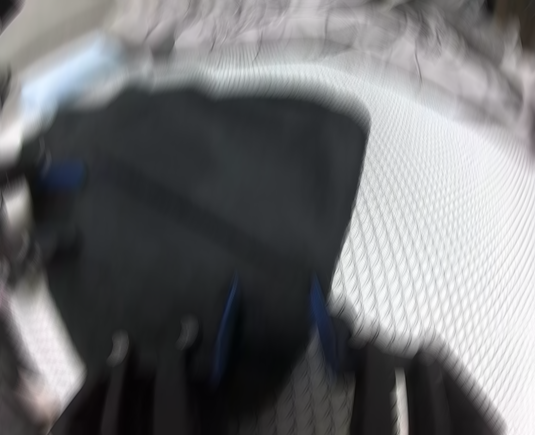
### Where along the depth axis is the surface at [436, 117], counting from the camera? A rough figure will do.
Approx. 30 centimeters

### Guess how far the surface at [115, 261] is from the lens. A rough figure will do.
Approx. 14 centimeters

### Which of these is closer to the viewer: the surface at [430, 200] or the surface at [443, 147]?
The surface at [430, 200]

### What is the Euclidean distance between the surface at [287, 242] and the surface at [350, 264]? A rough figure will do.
Approx. 5 centimeters

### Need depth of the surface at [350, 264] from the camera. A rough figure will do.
Approx. 16 centimeters

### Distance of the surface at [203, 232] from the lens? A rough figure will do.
Approx. 15 centimeters

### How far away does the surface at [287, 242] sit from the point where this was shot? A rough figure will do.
Approx. 14 centimeters

